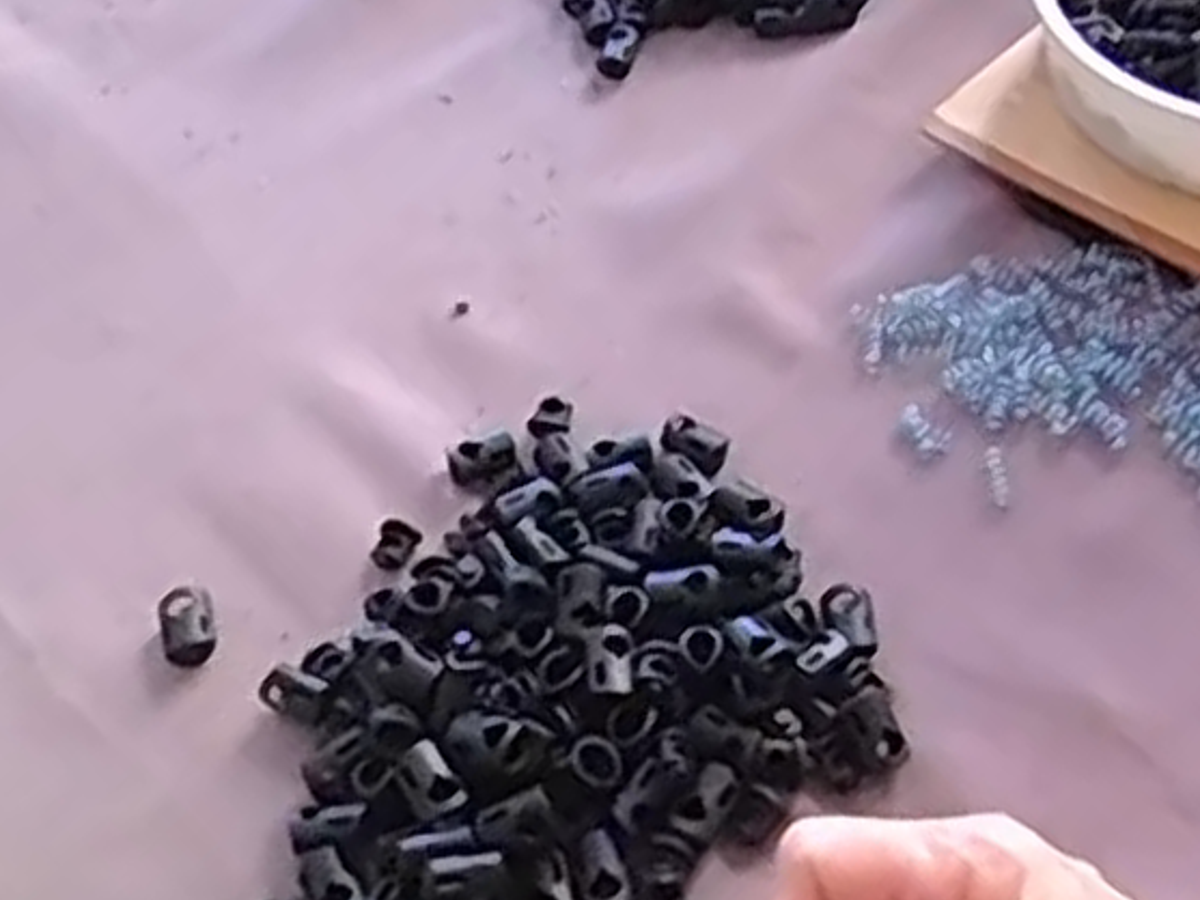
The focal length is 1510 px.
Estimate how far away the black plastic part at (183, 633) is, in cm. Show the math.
Edges: (187, 585), (187, 671)
Actual size ≈ 2.4 cm
Apparent size = 671 - 585 = 86 px
Depth = focal length · actual size / apparent size = 1510 · 2.4 / 86 = 42.1 cm
